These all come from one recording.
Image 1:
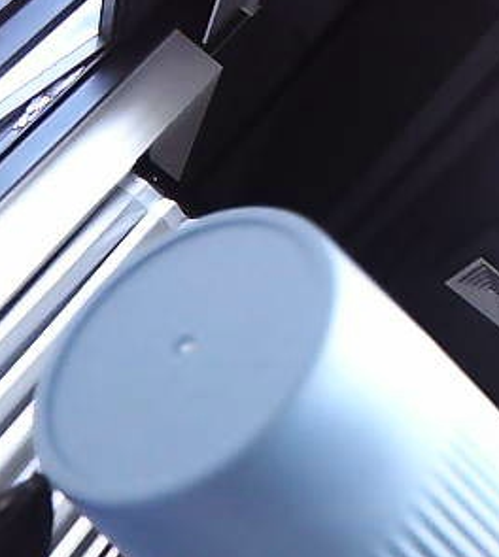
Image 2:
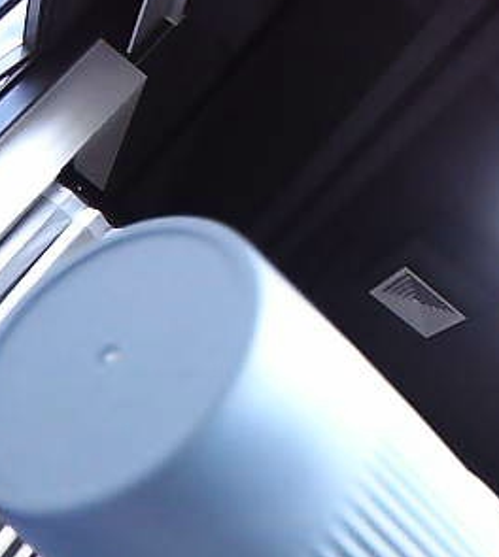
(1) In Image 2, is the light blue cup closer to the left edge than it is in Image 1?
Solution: Yes.
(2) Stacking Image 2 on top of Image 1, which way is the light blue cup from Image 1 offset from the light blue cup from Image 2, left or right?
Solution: Right.
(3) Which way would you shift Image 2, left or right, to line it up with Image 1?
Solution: Right.
